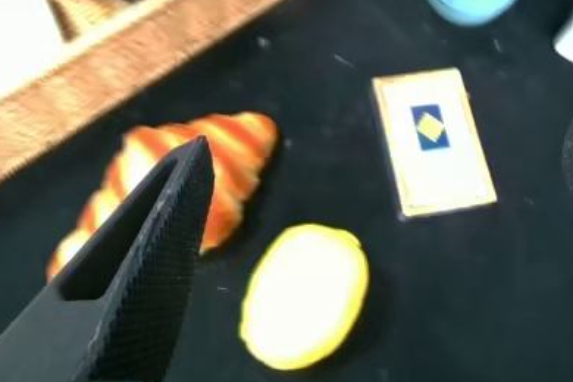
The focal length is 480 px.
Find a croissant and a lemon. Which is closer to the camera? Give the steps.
Croissant: pixel (238, 134), depth ~ 29.0 cm
Lemon: pixel (307, 287), depth ~ 23.9 cm
Comparison: 23.9 < 29.0
Closer to the camera: lemon
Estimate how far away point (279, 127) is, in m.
0.327
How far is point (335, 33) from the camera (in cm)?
35.8
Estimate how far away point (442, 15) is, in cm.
36.6
